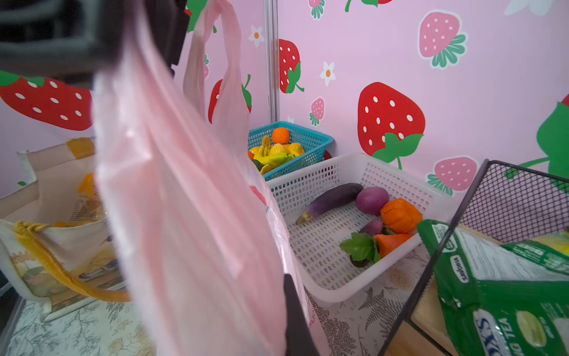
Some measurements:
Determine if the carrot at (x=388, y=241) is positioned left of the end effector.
no
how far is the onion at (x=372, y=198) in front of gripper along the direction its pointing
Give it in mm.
322 millimetres
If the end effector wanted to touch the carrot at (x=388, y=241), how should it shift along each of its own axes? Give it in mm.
right 194 millimetres, then down 174 millimetres, then forward 202 millimetres
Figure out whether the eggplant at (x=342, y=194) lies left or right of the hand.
right
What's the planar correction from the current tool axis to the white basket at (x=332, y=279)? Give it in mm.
right 98 millimetres, then down 242 millimetres
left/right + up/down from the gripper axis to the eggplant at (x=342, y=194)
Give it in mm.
right 161 millimetres, then down 185 millimetres
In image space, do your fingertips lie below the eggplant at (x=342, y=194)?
yes
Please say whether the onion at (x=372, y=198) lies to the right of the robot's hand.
yes
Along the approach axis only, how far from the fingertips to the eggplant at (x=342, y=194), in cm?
36.5 centimetres
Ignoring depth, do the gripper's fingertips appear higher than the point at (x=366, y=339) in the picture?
yes
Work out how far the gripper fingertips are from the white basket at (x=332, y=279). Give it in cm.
31.8 centimetres
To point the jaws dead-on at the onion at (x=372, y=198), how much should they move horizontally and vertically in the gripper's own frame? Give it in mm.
right 215 millimetres, then down 168 millimetres
